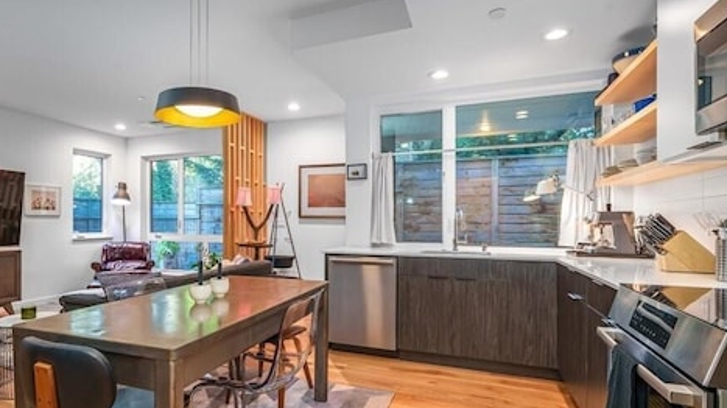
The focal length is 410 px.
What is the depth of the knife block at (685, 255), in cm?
208.8
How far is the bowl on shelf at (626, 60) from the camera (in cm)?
263.7
